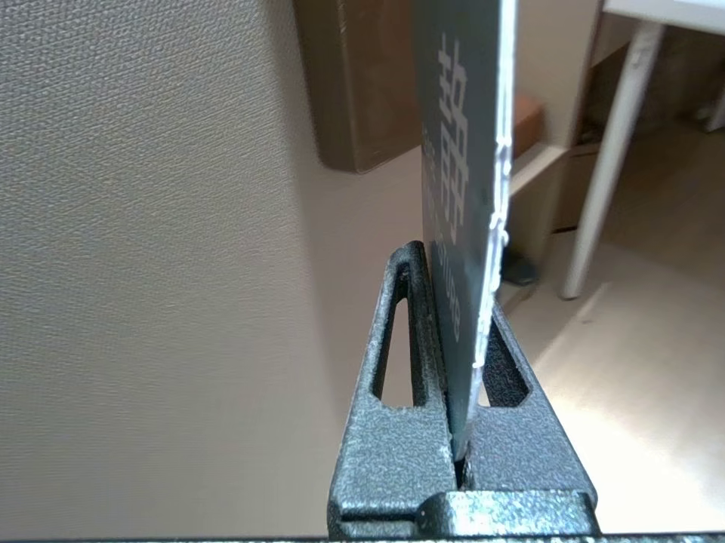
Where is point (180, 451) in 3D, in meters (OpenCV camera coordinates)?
(-0.086, 0.086, 0.235)

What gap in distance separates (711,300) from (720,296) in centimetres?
3.3

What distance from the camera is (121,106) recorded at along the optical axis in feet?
0.463

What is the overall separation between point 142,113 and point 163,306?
72mm

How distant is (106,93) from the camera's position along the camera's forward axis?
13.7 cm

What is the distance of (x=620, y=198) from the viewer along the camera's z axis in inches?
57.32

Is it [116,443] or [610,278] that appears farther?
[610,278]

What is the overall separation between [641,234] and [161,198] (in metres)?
1.463

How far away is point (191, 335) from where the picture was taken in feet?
0.663

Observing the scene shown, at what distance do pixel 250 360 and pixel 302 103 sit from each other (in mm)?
120

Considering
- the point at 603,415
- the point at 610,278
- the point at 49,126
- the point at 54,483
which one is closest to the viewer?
the point at 49,126

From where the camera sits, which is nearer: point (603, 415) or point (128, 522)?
point (128, 522)

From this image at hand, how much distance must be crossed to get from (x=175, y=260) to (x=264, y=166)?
0.047 m

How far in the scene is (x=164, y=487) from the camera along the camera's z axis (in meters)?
0.240

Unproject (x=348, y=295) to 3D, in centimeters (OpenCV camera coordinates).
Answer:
(-0.7, 1.3, 26.0)

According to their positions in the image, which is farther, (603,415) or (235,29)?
(603,415)

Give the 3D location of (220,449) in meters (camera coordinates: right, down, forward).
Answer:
(-0.073, 0.092, 0.255)

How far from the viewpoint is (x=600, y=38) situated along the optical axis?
0.823 meters

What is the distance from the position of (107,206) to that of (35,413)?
3.17 inches

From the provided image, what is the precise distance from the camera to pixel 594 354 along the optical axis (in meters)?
1.106

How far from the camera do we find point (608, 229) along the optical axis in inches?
54.12

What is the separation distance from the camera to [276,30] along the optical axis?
0.520 ft

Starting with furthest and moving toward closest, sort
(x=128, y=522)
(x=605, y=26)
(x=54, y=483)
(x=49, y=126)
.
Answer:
(x=605, y=26)
(x=128, y=522)
(x=54, y=483)
(x=49, y=126)
